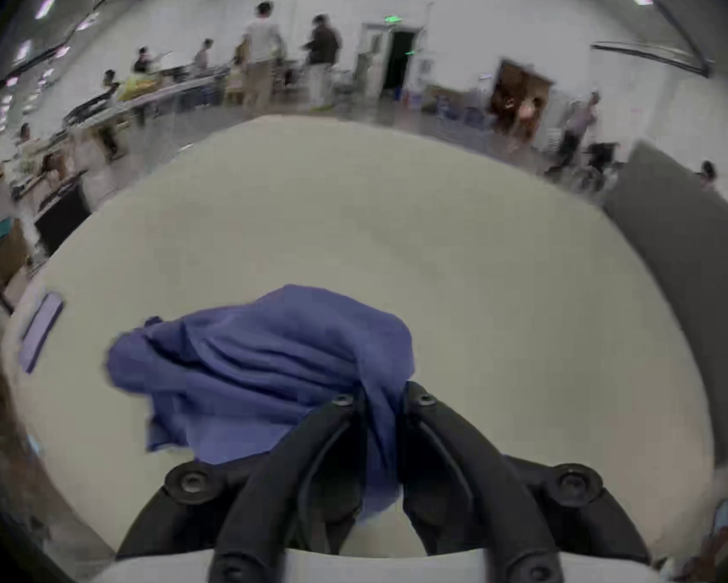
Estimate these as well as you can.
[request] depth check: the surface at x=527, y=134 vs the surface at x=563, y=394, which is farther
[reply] The surface at x=527, y=134
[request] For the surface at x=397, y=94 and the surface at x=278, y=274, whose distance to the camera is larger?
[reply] The surface at x=397, y=94
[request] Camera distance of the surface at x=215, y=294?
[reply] 323 mm
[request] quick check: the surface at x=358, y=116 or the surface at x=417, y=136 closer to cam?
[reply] The surface at x=417, y=136
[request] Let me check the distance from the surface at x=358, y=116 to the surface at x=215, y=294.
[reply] 4242 mm
